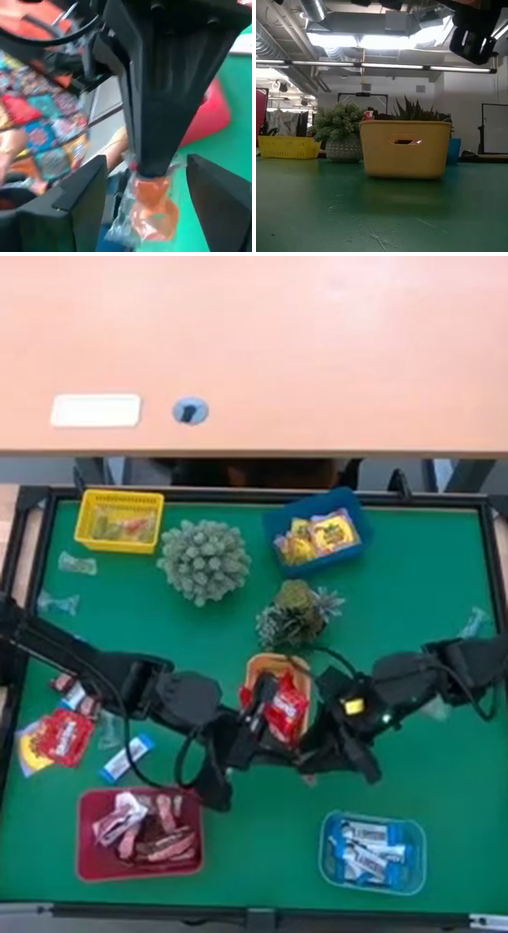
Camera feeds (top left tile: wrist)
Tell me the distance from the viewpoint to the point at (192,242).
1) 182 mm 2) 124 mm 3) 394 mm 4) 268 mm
4
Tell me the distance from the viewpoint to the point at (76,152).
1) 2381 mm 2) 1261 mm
1
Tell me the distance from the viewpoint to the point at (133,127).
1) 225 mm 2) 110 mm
2
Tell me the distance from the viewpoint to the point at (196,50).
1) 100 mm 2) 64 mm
1
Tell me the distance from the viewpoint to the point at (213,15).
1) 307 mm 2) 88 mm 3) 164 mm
2
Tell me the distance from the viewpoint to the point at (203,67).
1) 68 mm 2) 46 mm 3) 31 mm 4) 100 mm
4
